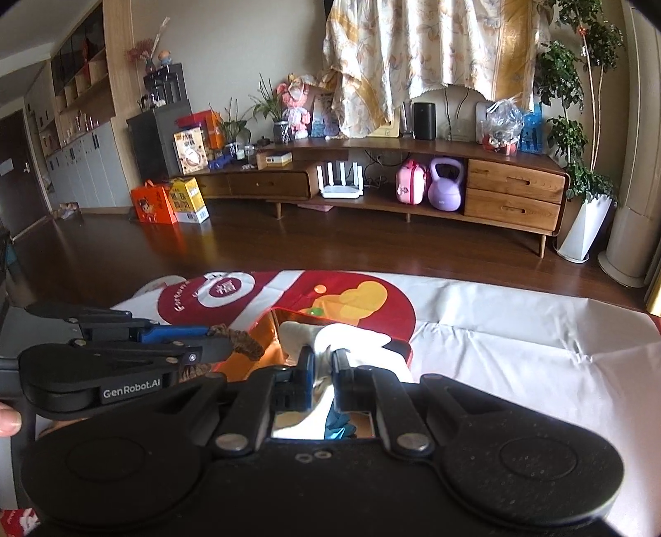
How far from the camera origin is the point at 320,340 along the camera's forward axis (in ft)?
0.44

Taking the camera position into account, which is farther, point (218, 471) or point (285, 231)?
point (285, 231)

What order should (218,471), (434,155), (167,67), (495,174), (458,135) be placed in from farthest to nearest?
(167,67), (458,135), (434,155), (495,174), (218,471)

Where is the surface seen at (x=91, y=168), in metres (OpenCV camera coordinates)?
(-2.527, -1.228, 2.460)

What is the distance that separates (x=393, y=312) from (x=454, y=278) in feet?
3.22

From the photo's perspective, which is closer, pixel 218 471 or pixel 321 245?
pixel 218 471

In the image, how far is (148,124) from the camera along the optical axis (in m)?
1.80

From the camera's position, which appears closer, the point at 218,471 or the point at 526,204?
the point at 218,471

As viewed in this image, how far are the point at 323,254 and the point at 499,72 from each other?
4.361ft

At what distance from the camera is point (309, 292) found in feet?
1.60

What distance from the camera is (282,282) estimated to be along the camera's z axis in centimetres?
51.9

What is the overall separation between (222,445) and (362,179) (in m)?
1.81

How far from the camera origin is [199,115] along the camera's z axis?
6.275 feet

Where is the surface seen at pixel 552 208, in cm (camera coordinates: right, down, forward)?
(108.3, -34.4, 113.3)

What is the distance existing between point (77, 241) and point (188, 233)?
5.088 ft

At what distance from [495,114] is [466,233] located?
675mm

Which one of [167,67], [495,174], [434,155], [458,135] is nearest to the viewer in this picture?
[495,174]

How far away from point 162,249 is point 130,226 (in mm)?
818

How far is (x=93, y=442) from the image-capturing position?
0.04 metres

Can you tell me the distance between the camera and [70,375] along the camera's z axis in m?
0.09

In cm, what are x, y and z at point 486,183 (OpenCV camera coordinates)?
(75.4, -45.6, 123.6)

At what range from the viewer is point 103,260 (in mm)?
1837

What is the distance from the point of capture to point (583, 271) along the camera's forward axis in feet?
3.89
